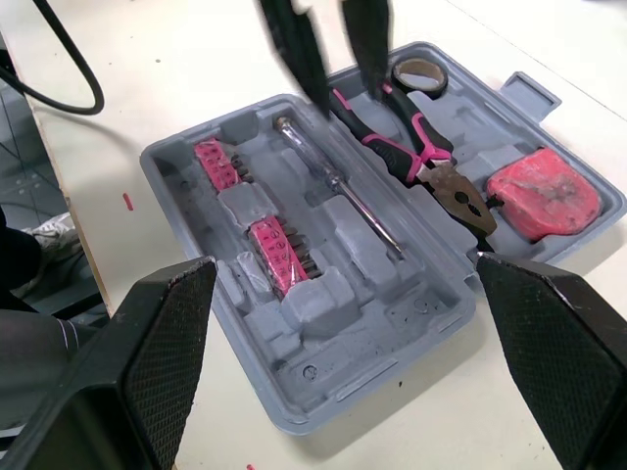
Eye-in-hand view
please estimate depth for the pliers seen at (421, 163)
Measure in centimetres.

approximately 25.3 cm

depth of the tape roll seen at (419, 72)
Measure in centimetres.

approximately 30.7 cm

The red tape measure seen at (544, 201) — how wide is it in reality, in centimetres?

approximately 5.8 cm

